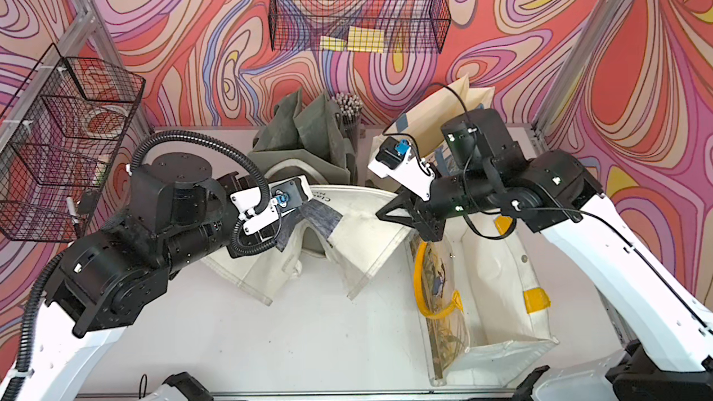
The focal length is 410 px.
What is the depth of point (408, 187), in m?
0.552
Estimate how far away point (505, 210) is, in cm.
47.3
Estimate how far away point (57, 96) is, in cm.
80.4
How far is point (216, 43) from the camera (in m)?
1.057
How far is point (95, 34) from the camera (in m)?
0.979
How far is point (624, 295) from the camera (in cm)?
41.9
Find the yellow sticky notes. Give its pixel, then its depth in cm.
(362, 39), 93.7 cm
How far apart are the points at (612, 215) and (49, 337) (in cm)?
56.3
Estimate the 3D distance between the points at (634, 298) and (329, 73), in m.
0.874
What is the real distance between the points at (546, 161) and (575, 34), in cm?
77.4
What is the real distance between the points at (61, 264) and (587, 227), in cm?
50.9
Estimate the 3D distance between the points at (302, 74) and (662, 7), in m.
0.802
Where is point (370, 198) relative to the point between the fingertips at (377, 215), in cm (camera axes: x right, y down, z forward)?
-1.3, -2.8, -1.5
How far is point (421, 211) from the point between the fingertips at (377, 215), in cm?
10.8
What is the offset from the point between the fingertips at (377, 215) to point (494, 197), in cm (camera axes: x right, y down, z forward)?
11.0, -4.1, -17.4
